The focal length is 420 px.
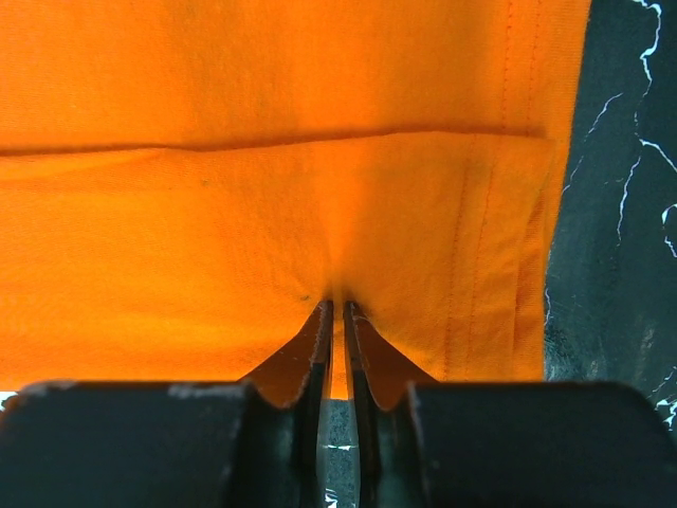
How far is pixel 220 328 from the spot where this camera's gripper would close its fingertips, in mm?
45

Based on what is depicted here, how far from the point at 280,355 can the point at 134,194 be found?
80 mm

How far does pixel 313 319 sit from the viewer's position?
12.7 cm

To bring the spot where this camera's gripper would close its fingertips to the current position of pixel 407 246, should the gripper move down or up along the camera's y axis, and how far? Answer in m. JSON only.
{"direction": "up", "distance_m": 0.024}

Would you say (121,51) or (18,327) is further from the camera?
(18,327)

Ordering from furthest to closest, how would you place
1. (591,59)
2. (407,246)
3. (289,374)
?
(407,246) → (591,59) → (289,374)

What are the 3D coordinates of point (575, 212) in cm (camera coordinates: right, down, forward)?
(7.4, -1.5, 13.0)

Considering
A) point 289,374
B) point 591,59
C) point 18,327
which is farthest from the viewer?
point 18,327

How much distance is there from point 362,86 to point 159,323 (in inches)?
4.39

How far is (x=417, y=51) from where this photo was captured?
0.11m

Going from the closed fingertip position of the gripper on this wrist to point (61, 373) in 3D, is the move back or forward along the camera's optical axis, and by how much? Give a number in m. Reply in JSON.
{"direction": "forward", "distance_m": 0.020}

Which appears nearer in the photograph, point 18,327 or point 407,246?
point 407,246

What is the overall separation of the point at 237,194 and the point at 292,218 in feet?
0.06

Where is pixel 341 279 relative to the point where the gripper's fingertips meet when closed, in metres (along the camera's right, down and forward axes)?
(0.001, -0.012, -0.003)

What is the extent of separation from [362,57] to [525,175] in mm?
60

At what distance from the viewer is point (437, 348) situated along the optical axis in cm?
15.3

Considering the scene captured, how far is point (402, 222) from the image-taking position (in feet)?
0.44

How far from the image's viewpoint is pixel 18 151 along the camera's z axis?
130 millimetres

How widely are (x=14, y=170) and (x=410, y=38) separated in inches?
5.14

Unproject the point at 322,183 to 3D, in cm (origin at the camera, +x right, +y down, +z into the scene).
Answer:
(-0.7, -2.4, 13.1)

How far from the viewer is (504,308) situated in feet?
0.48

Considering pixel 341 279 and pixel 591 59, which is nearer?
pixel 591 59

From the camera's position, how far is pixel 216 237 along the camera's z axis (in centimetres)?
14.1

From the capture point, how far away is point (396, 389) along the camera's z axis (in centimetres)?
7.4

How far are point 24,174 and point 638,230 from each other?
19.9 cm

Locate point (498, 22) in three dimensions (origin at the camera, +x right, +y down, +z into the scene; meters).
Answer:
(0.041, -0.062, 0.108)

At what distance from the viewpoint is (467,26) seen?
0.358ft
